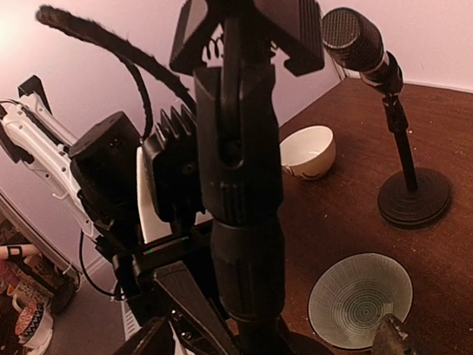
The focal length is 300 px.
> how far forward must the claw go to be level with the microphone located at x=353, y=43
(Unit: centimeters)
About 14.3 cm, forward only.
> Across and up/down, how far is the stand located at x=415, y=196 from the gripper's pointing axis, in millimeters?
The gripper should go 204 mm right and 90 mm down.
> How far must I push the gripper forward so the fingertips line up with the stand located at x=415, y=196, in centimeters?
Approximately 27.4 cm.
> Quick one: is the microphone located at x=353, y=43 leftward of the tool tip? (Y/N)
N.
